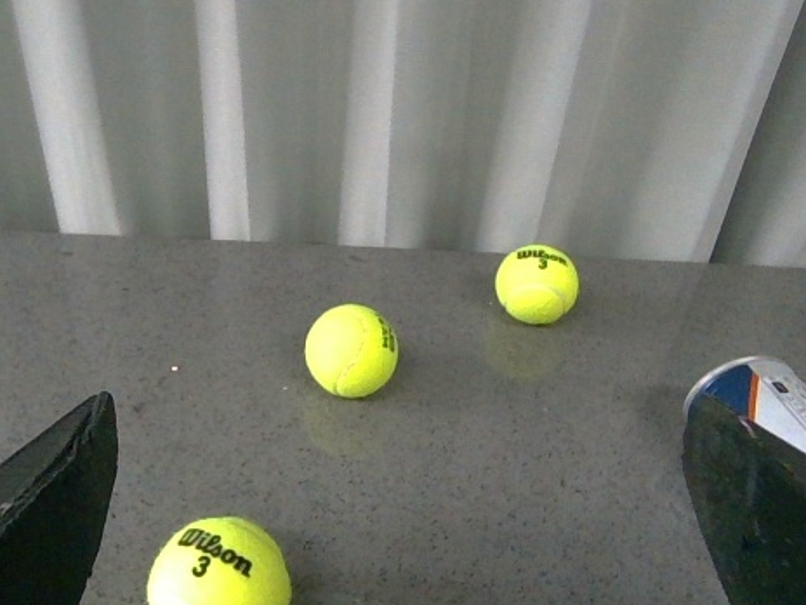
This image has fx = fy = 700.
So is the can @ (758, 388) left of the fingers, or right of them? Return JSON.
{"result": "right"}

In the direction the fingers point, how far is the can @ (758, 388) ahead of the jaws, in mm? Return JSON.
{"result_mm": 232}

